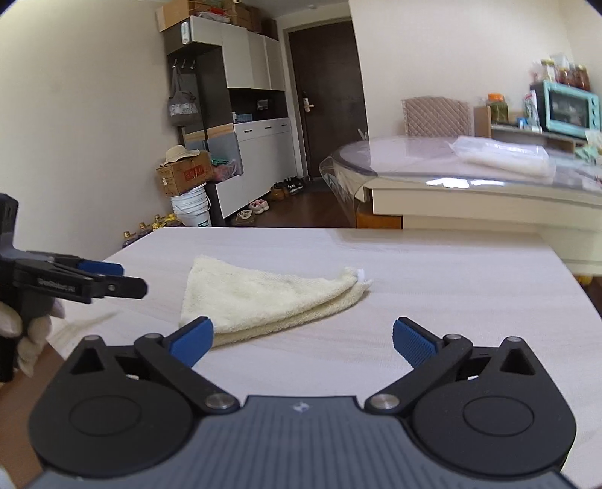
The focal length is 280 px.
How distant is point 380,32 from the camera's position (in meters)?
1.32

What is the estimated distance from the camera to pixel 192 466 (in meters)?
0.04

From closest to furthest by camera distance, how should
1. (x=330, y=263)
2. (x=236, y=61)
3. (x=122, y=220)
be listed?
(x=330, y=263), (x=122, y=220), (x=236, y=61)

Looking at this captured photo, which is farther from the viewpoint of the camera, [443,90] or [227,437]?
[443,90]

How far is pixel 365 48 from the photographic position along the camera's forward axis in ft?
4.64

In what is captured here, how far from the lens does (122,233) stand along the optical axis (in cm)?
171.4

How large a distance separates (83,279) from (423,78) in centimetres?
187.4

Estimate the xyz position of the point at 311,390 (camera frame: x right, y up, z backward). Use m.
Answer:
(0.007, -0.096, -0.183)

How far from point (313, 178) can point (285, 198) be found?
0.72m

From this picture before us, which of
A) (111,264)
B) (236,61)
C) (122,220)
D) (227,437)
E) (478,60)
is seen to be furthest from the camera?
(236,61)

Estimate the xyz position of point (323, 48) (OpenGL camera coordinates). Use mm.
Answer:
(255, 2501, -2700)

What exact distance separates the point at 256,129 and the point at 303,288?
2.67 meters

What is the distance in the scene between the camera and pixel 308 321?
25.4 centimetres

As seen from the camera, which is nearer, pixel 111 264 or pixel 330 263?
pixel 111 264

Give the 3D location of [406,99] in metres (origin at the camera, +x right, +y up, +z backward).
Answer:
(0.658, 0.981, -1.468)

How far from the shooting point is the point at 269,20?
96.91 inches

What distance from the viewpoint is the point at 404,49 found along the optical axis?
1319 mm

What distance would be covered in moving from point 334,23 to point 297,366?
12.045ft

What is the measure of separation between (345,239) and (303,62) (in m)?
3.43

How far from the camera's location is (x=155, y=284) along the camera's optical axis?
360 mm

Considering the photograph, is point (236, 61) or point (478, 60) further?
point (236, 61)

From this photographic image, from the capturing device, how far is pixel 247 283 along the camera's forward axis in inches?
11.83

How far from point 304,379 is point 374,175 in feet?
0.97
